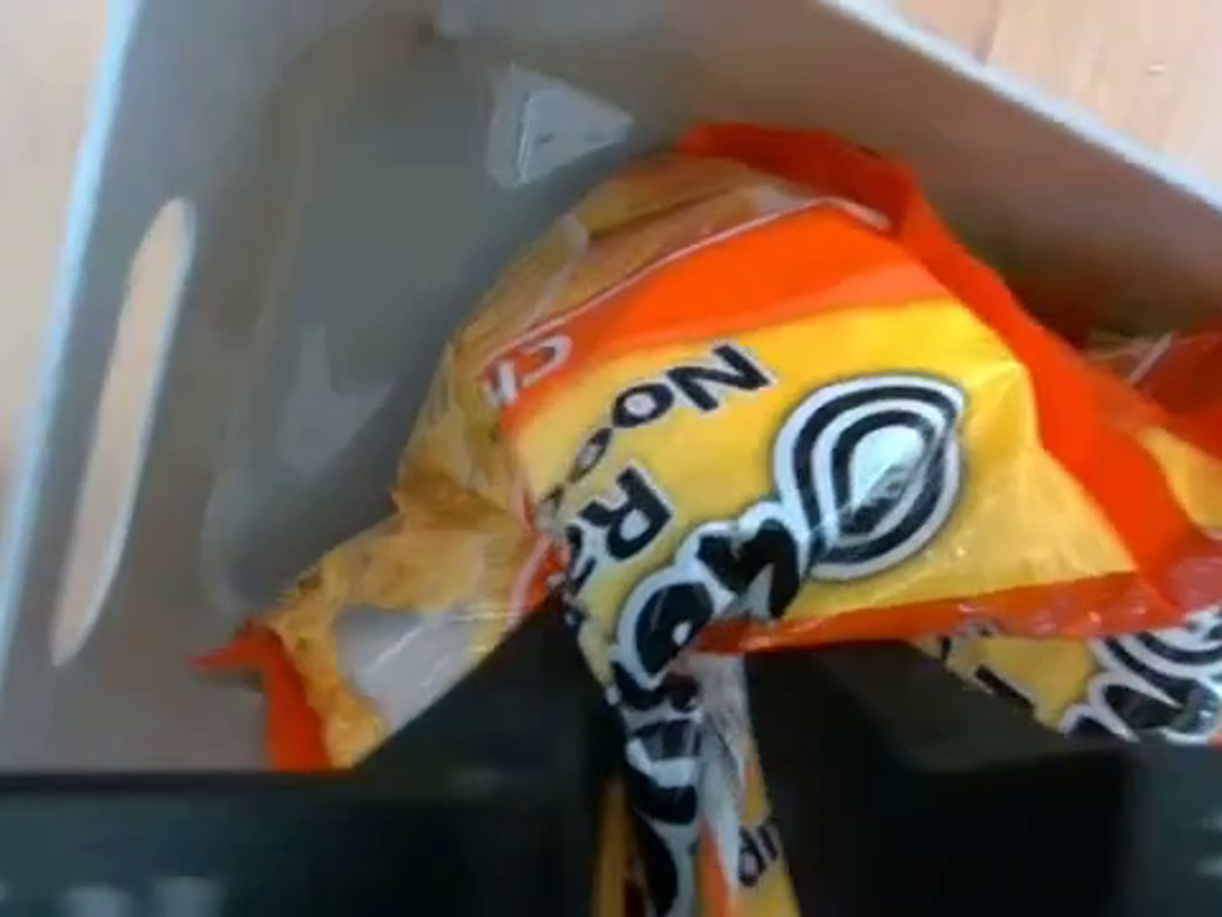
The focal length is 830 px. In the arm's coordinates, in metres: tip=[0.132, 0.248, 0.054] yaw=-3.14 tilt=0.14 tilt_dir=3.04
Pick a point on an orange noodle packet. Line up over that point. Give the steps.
Orange noodle packet: at (800, 510)
Spot straight below the gripper: (675, 599)
Gap right in the image ≈ 0.003 m
Gap up in the image ≈ 0.026 m
Image right, in the arm's axes = (cos(yaw), sin(yaw)) = (cos(-3.14), sin(-3.14)) = (-1.000, -0.002)
Image up, in the arm's axes = (-sin(yaw), cos(yaw)) = (0.002, -1.000)
Move = gap right × image right + gap up × image up = 0.003 × (-1.000, -0.002) + 0.026 × (0.002, -1.000) = (-0.003, -0.026) m
New position = tip + move = (0.132, 0.248) + (-0.003, -0.026) = (0.129, 0.222) m
Distance to move = √((-0.003)² + (-0.026)²) = 0.026 m
Lined up before moving (within 0.02 m)? 0.026 ≥ 0.02, so no
